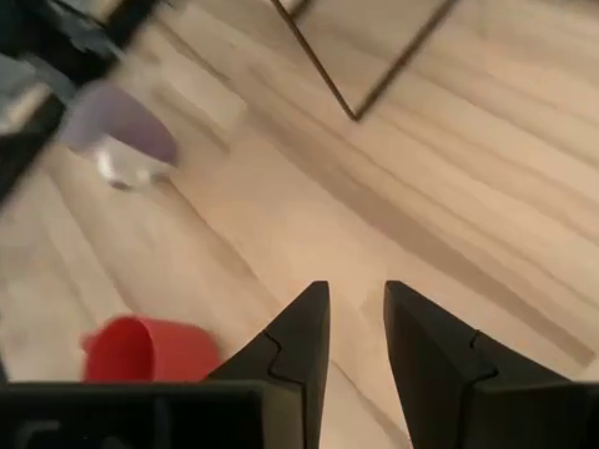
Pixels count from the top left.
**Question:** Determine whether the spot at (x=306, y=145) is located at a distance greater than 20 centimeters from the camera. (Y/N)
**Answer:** Y

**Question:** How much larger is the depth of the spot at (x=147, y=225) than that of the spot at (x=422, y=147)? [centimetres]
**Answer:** 13.8

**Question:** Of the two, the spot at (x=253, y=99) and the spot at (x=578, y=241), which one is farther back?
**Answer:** spot at (x=253, y=99)

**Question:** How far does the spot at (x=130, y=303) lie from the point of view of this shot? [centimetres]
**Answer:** 48.4

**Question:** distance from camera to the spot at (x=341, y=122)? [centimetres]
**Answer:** 42.4

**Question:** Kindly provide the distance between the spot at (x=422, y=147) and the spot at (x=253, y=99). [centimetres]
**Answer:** 22.3

